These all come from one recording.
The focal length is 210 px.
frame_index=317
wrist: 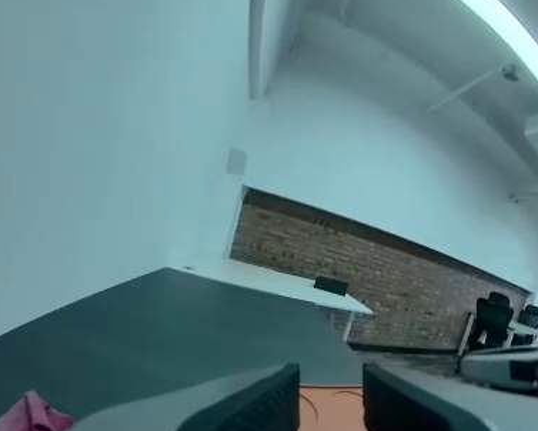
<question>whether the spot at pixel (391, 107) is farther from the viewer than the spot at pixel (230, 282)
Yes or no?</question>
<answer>yes</answer>
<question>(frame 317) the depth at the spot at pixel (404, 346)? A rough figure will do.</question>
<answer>185 cm</answer>
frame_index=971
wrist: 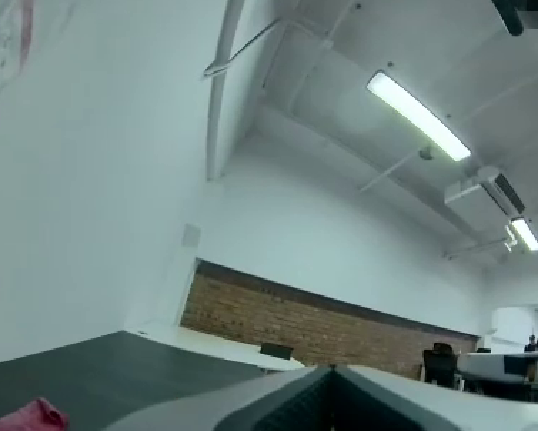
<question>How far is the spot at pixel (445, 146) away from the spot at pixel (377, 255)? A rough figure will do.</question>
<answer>148 cm</answer>
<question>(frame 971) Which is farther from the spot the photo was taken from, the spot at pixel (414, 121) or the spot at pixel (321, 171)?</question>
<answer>the spot at pixel (321, 171)</answer>
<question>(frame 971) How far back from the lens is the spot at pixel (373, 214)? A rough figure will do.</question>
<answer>263 cm</answer>
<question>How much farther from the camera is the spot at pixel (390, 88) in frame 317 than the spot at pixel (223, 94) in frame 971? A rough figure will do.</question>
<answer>73 cm</answer>
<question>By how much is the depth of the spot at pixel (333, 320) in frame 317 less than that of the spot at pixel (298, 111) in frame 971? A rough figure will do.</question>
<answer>48 cm</answer>
